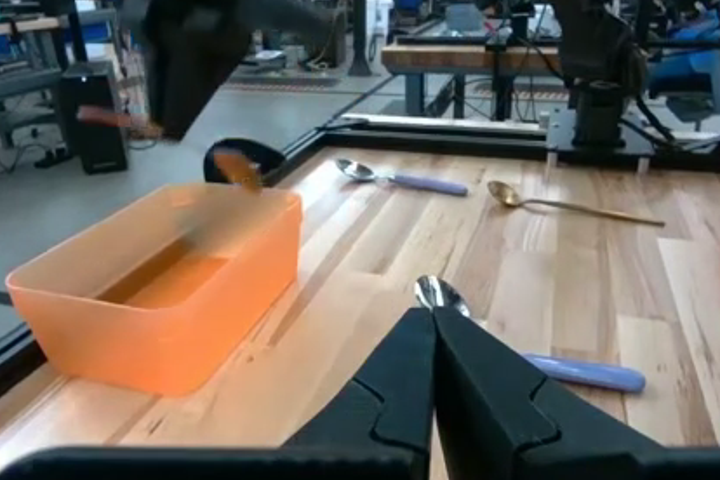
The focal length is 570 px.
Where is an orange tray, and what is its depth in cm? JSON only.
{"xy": [140, 343], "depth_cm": 31.7}
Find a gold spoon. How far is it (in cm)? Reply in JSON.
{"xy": [503, 190], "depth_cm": 60.1}
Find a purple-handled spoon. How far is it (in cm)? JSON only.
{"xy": [437, 294], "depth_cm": 41.4}
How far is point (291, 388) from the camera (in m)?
0.34
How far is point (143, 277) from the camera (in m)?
0.45
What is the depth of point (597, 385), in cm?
33.6
